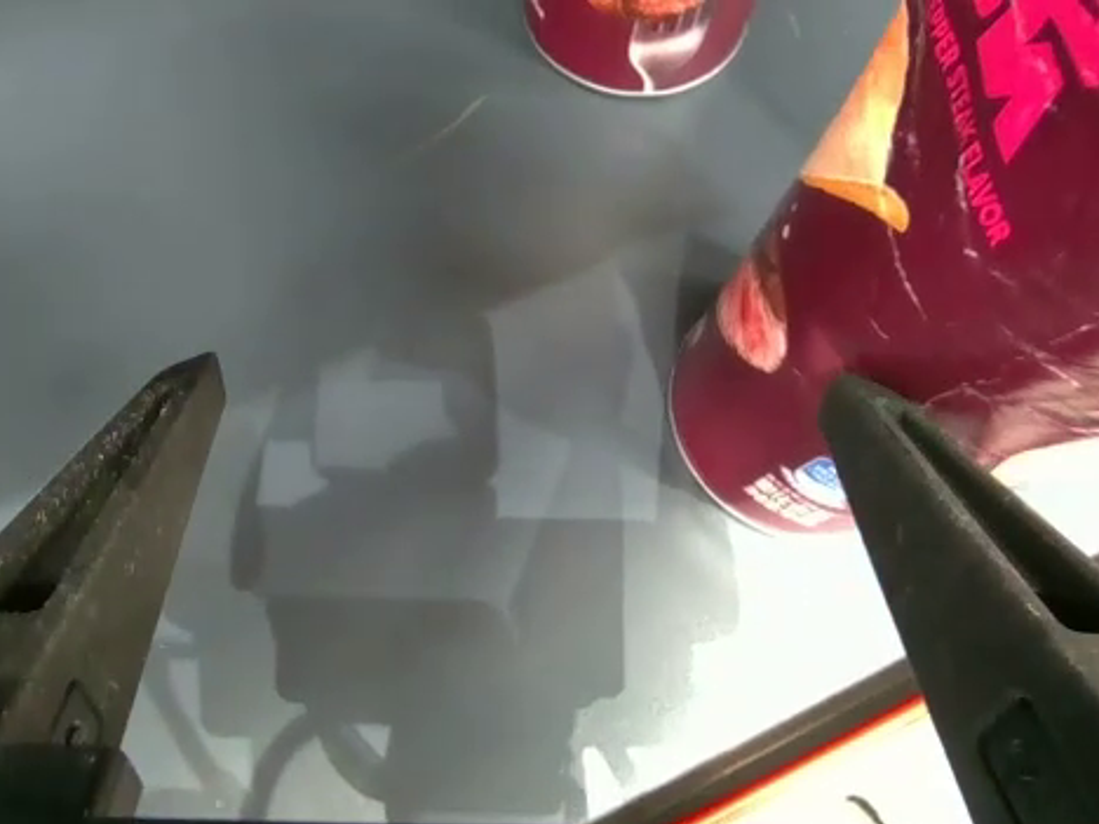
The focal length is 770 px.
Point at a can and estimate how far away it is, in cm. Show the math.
Location: (639, 48)
Endpoints: (538, 48), (736, 48)
Size in pixels = 736 - 538 = 198 px
Real size ≈ 6.0 cm
Distance = focal length * real size / size in pixels = 770 * 6.0 / 198 = 23.3 cm
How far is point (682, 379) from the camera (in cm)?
19.5
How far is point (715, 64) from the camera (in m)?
0.235
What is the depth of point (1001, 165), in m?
0.095
